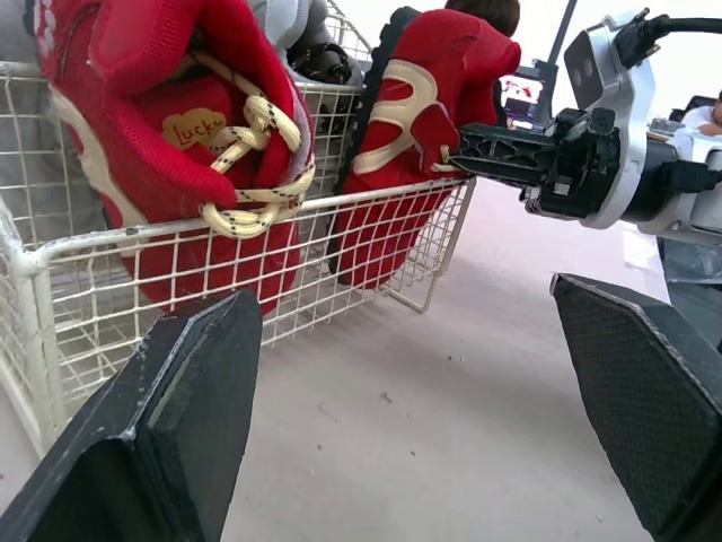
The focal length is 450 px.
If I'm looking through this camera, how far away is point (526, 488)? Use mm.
209
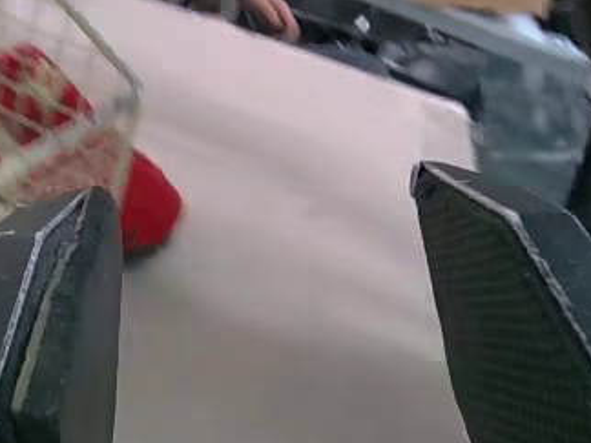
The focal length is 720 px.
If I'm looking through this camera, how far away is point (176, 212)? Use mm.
354
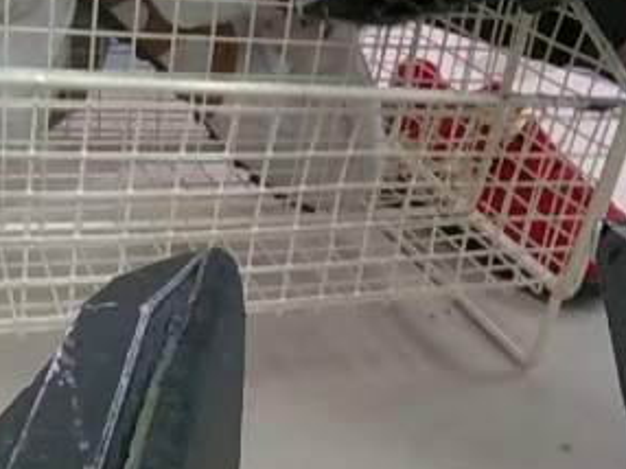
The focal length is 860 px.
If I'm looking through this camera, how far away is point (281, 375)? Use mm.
296
